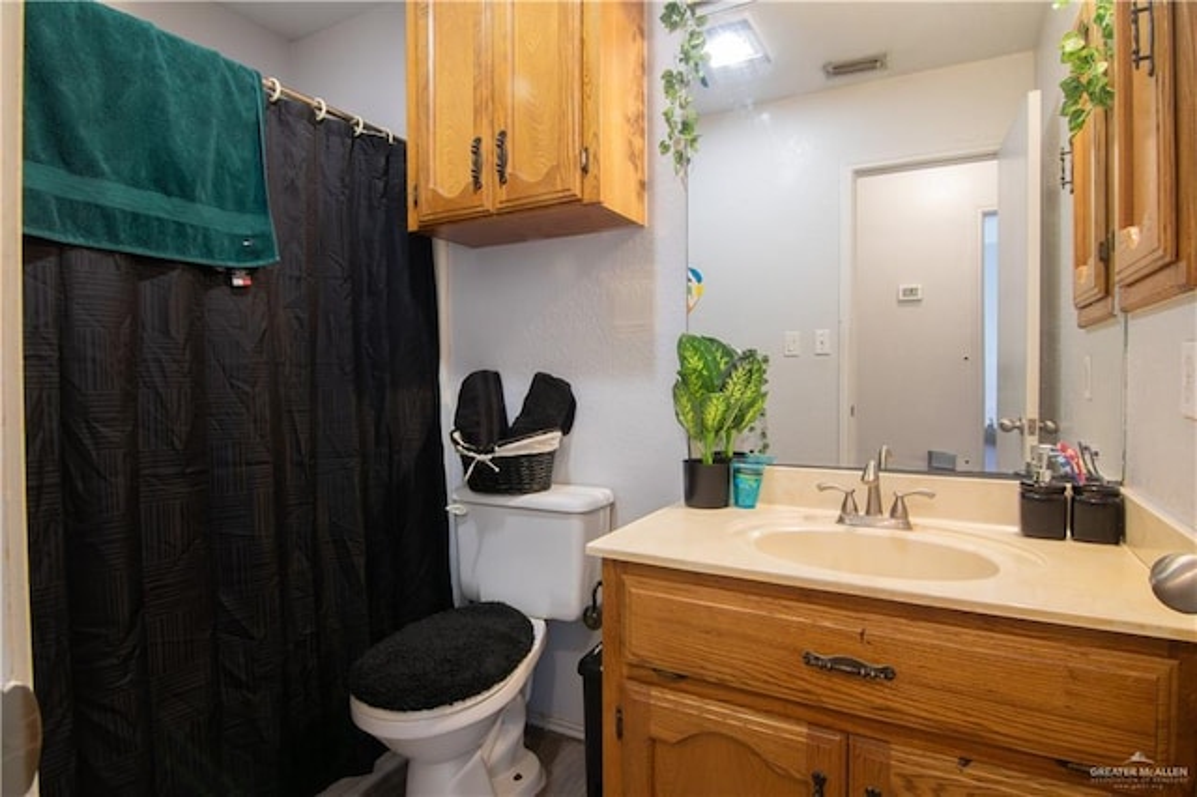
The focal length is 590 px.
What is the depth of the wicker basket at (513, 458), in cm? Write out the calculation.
Edge pixels: (450, 438), (563, 438)
Real size ≈ 31.2 cm
Size in pixels = 563 - 450 = 113 px
Depth = focal length * real size / size in pixels = 590 * 31.2 / 113 = 162.9 cm
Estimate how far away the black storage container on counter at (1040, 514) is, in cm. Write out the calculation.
Edge pixels: (1043, 483), (1043, 539)
Real size ≈ 10.6 cm
Size in pixels = 539 - 483 = 56 px
Depth = focal length * real size / size in pixels = 590 * 10.6 / 56 = 111.7 cm
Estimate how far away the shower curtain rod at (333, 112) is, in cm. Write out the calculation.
Edge pixels: (263, 81), (404, 144)
Real size ≈ 40.8 cm
Size in pixels = sqrt((404 - 263)^2 + (144 - 81)^2) = 154 px
Depth = focal length * real size / size in pixels = 590 * 40.8 / 154 = 156.3 cm
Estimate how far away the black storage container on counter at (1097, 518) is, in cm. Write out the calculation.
Edge pixels: (1097, 483), (1097, 544)
Real size ≈ 11.1 cm
Size in pixels = 544 - 483 = 61 px
Depth = focal length * real size / size in pixels = 590 * 11.1 / 61 = 107.4 cm
